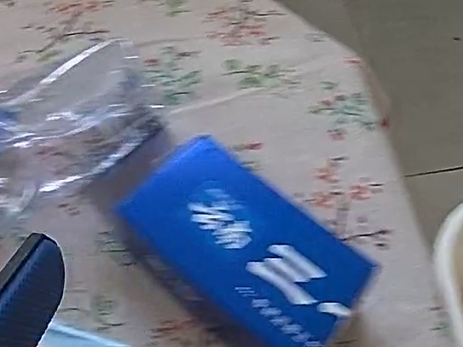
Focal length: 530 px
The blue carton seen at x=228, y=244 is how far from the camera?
approx. 20.8 cm
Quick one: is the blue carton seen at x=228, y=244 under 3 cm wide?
no
